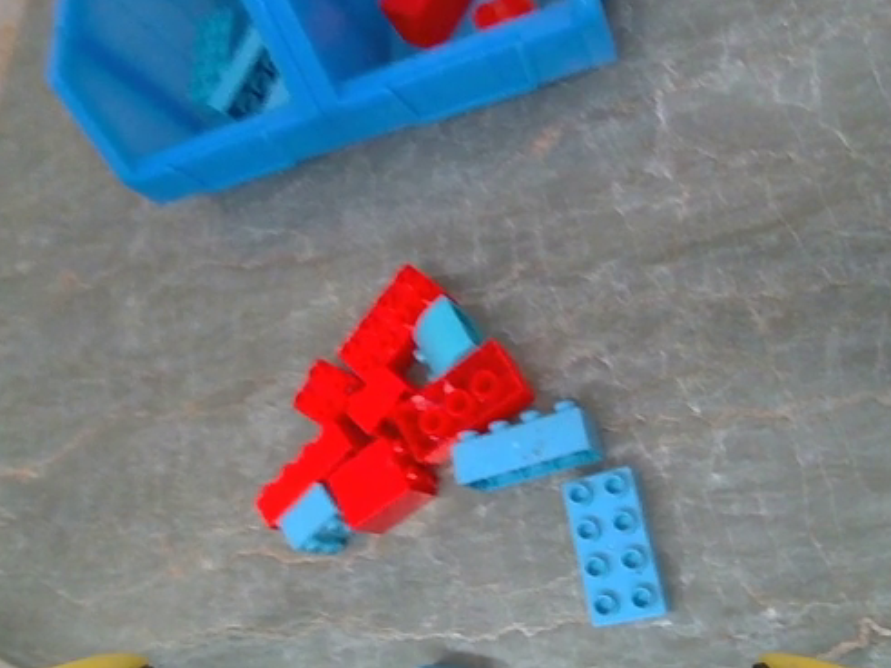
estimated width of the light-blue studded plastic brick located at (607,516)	32 millimetres.
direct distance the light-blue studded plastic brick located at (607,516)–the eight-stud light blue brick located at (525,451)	45 millimetres.
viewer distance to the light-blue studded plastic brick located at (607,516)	308 millimetres.
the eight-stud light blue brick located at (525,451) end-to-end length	67 millimetres.
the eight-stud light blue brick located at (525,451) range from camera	316 millimetres.
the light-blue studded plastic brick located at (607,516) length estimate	62 millimetres.
